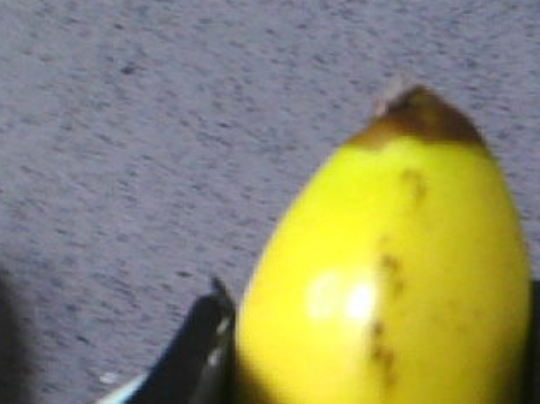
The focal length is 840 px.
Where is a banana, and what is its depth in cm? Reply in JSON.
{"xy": [386, 310], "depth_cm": 8.3}
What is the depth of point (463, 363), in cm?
8.4
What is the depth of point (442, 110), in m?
0.097
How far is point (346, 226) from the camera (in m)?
0.088
